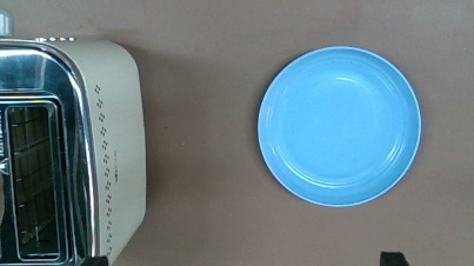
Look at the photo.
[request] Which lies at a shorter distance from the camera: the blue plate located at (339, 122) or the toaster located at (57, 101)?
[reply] the toaster
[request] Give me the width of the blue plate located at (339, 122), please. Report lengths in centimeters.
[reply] around 19.9 cm
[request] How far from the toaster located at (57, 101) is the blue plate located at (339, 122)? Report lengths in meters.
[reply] around 0.323 m
